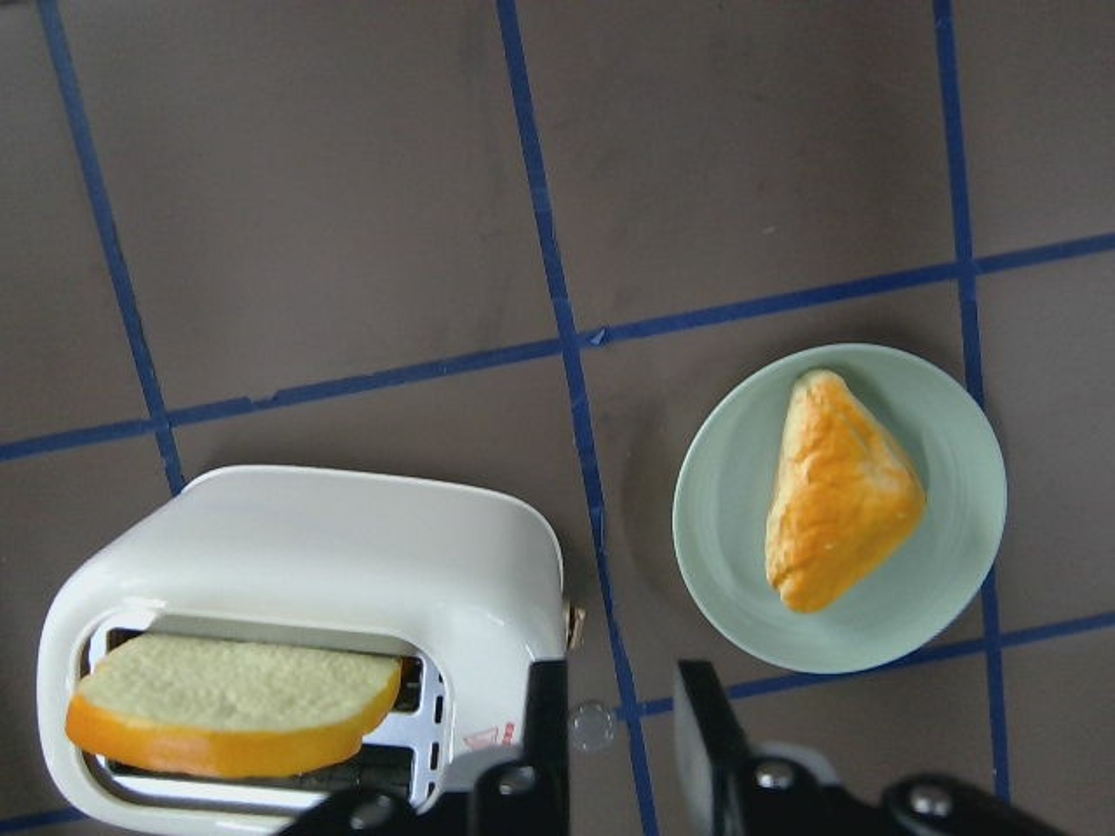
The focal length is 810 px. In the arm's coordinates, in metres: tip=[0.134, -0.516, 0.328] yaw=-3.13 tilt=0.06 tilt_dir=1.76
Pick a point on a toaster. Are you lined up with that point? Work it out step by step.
Toaster: pixel (427, 573)
Spot straight below the gripper: (576, 431)
Offset right in the image ≈ -0.068 m
Offset up in the image ≈ -0.034 m
Image right, in the arm's axes = (cos(yaw), sin(yaw)) = (cos(-3.13), sin(-3.13)) = (-1.000, -0.012)
Image up, in the arm's axes = (-sin(yaw), cos(yaw)) = (0.012, -1.000)
Move = offset right × image right + offset up × image up = -0.068 × (-1.000, -0.012) + (-0.034) × (0.012, -1.000) = (0.068, 0.035) m
Goal = tip + move = (0.134, -0.516) + (0.068, 0.035) = (0.202, -0.481) m
Distance to move = √(0.068² + 0.035²) = 0.076 m
Lined up (within 0.02 m)? 0.076 ≥ 0.02, so no
